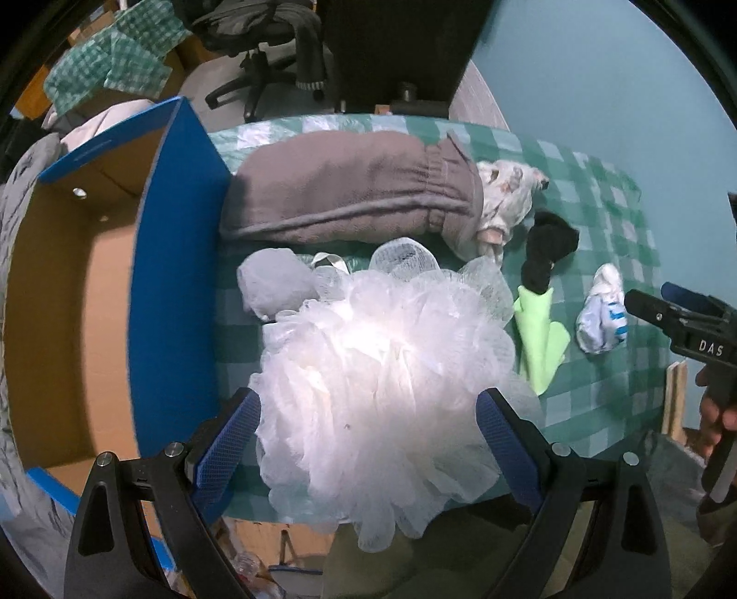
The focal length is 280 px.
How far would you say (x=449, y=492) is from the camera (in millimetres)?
121

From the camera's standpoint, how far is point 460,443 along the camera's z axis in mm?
128

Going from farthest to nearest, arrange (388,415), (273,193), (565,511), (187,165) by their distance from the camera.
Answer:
(273,193)
(187,165)
(388,415)
(565,511)

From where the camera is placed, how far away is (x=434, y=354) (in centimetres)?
13.6

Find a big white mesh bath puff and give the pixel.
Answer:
(382, 391)

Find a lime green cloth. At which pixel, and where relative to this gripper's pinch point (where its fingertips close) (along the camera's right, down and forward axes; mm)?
[539,341], offset (139, -11, 66)

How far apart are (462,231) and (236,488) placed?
0.929ft

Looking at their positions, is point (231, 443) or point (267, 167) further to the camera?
point (267, 167)

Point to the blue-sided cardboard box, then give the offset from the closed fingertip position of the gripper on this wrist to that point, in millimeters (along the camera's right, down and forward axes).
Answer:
(175,276), offset (-127, -58, 25)

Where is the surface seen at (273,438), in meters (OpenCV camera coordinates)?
(-0.048, 0.066, 0.130)

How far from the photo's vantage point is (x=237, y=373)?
214 mm

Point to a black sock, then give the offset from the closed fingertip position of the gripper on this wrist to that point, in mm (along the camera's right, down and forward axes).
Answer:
[548, 249], offset (163, -91, 81)

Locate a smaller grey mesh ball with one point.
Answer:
(276, 281)

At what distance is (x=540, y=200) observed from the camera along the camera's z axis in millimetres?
255

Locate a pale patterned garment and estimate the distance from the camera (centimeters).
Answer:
(506,202), 20.7 centimeters

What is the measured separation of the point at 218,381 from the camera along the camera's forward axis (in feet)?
0.70

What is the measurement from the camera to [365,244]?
0.23 meters

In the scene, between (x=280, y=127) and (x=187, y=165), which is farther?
(x=280, y=127)

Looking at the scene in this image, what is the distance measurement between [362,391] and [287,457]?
0.177 feet

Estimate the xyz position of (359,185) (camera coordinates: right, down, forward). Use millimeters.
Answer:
(-5, -88, 186)

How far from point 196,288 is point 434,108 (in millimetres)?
1051

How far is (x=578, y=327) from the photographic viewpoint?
0.672 ft

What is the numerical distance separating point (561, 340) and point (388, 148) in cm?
21.3
